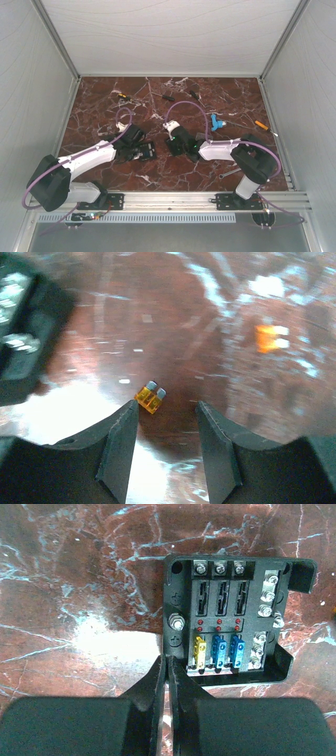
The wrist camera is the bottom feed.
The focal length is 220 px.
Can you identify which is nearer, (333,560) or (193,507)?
(193,507)

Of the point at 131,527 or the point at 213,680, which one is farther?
the point at 213,680

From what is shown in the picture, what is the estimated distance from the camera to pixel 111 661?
0.173 m

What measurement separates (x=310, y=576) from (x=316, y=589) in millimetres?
62

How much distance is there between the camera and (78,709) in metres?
0.032

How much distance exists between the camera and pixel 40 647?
0.514 feet

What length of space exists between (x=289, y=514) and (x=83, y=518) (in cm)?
13.3

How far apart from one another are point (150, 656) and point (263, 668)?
8.7 cm

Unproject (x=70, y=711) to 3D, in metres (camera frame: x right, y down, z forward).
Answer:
(-0.014, 0.012, 0.032)

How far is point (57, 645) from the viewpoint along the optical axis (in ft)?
0.520

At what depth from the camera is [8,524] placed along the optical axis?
0.121 meters

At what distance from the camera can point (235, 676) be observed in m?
0.159

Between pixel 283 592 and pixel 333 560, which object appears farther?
pixel 333 560

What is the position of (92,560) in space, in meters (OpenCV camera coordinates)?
(-0.047, -0.044, 0.137)

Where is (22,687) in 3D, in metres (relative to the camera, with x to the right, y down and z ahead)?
(-0.112, 0.044, 0.168)

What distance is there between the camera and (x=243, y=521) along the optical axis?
0.471 ft

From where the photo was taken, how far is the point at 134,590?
0.151 m

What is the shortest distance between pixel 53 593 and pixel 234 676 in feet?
0.448

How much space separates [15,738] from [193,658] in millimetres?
124

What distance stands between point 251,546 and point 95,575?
10.7cm

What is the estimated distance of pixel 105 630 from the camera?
160mm
